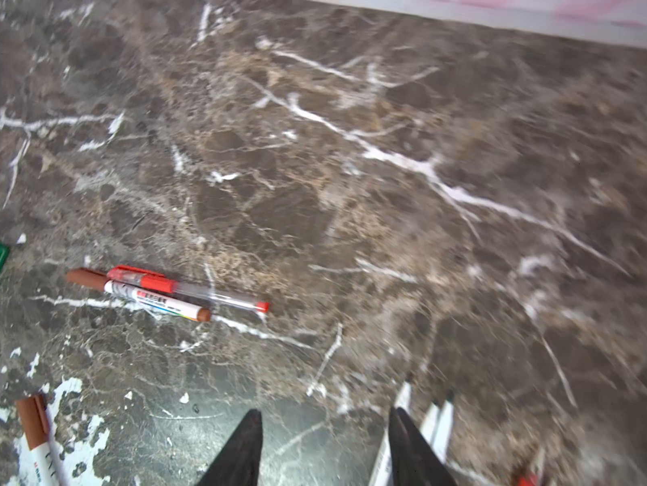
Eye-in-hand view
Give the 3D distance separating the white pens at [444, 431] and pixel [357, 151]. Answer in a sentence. I get 19.9 cm.
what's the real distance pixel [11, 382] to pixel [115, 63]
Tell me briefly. ~30.6 cm
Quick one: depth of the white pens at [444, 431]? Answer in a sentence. Its depth is about 18.0 cm.
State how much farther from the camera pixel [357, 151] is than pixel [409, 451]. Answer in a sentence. The gap is 15.5 cm.
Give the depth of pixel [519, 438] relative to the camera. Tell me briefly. Approximately 17.9 cm.
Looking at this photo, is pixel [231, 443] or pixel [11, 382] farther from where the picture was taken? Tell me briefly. Pixel [11, 382], by depth.
